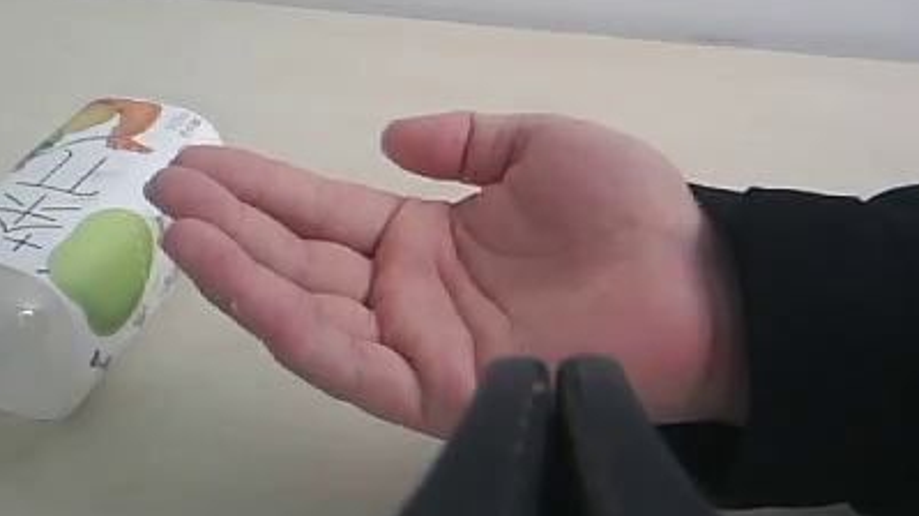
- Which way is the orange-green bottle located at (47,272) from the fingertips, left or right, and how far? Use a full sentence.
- The side offset from the fingertips to the orange-green bottle located at (47,272) works out to 15.1 centimeters to the left.
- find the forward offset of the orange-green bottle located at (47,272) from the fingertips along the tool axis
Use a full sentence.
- Looking down the gripper's axis, the fingertips are behind the orange-green bottle located at (47,272) by 21.2 centimeters.
